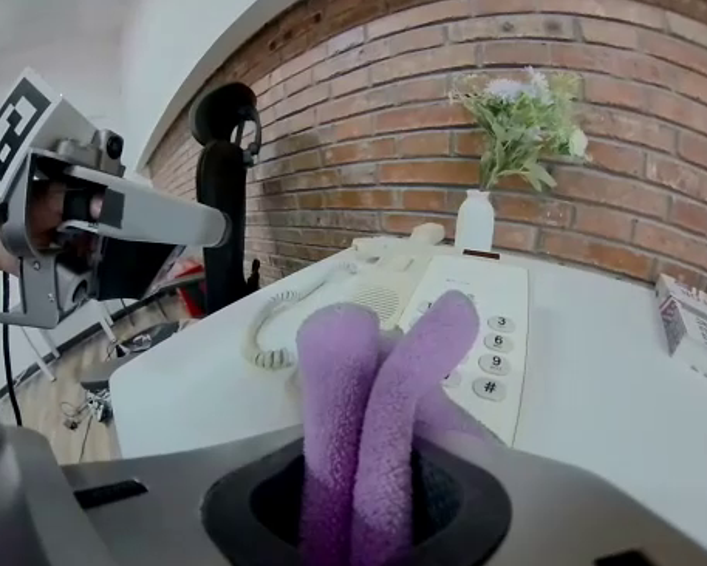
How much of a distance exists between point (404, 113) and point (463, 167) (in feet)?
0.577

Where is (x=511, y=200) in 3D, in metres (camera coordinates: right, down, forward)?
(0.302, -0.166, 0.391)

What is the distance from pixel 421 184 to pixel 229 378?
50.4 centimetres

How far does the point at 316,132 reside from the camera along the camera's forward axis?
1.969 ft

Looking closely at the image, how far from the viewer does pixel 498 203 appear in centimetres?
40.9

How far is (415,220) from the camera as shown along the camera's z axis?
0.533 metres

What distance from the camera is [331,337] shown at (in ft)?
0.317

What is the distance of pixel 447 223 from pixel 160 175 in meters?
2.378

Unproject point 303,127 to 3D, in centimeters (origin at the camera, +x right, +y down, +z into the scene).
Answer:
(-14.5, -45.5, 61.8)

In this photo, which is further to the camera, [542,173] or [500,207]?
[500,207]

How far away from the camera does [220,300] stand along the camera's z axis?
1.620ft

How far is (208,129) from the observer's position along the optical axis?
0.406 metres

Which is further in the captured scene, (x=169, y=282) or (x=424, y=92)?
(x=169, y=282)

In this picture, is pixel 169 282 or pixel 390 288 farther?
pixel 169 282

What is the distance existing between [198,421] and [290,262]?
0.786m

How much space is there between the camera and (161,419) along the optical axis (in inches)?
5.87

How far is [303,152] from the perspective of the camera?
65.6 centimetres
